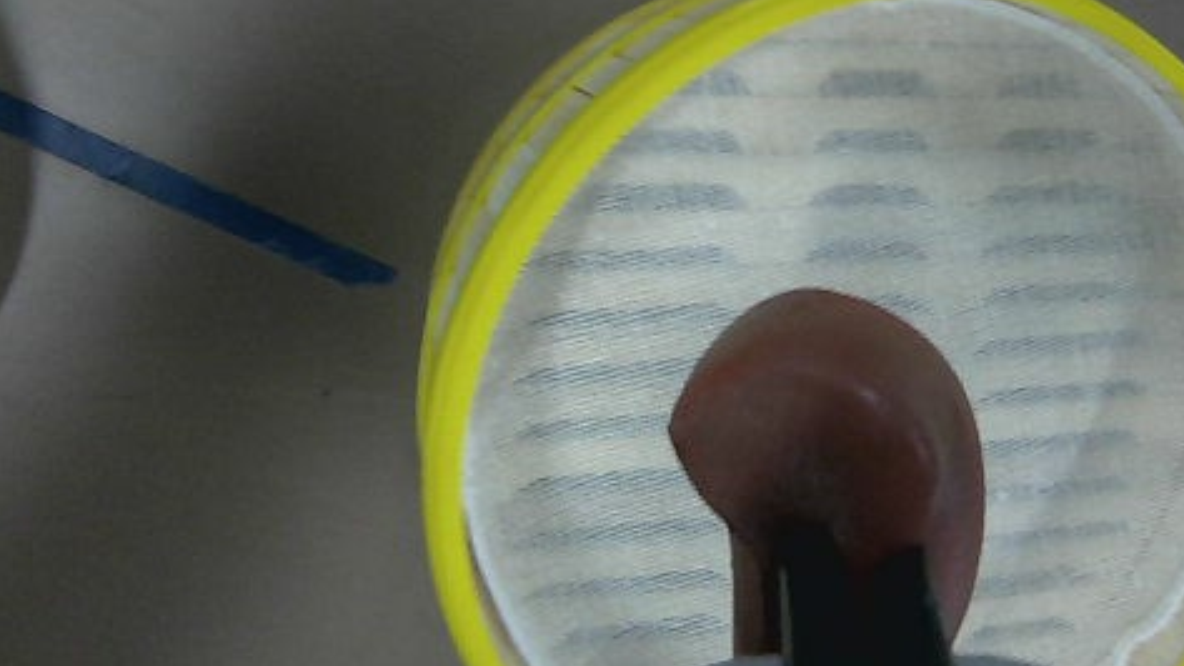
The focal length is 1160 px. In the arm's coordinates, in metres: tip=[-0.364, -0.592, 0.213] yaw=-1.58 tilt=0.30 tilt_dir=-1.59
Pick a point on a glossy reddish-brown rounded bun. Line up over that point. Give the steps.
Glossy reddish-brown rounded bun: pixel (822, 414)
Spot straight below the gripper: (657, 377)
Offset right in the picture ≈ -0.002 m
Offset up in the picture ≈ 0.028 m (measured in the arm's xy plane; from this camera angle, the point appears below the landing spot)
Picture right, in the arm's axes = (cos(yaw), sin(yaw)) = (cos(-1.58), sin(-1.58)) = (-0.009, -1.000)
Picture up, in the arm's axes = (-sin(yaw), cos(yaw)) = (1.000, -0.009)
Move = offset right × picture right + offset up × picture up = -0.002 × (-0.009, -1.000) + 0.028 × (1.000, -0.009) = (0.028, 0.002) m
Target = tip + move = (-0.364, -0.592) + (0.028, 0.002) = (-0.336, -0.590) m
Length of the move = √(0.028² + 0.002²) = 0.028 m
Lined up to begin with (within 0.02 m)? 0.028 ≥ 0.02, so no
